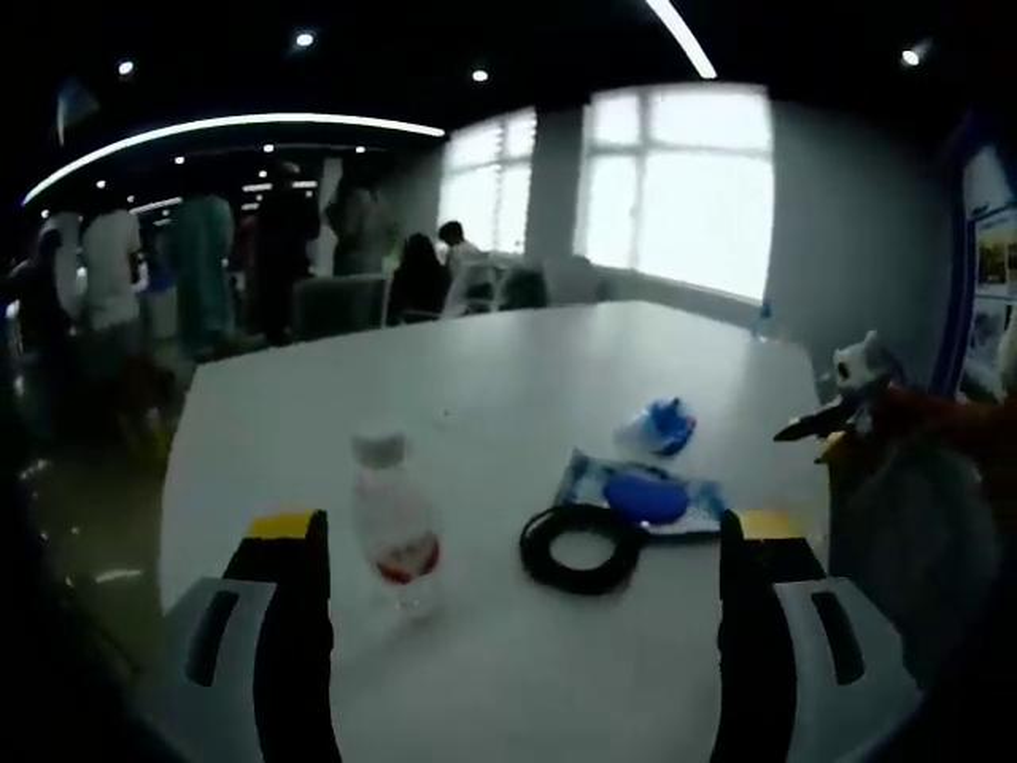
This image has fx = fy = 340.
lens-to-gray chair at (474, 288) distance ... 2722 millimeters
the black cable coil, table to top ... 21 millimeters
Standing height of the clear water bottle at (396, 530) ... 167 millimeters
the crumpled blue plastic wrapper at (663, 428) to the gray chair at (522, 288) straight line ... 2466 millimeters
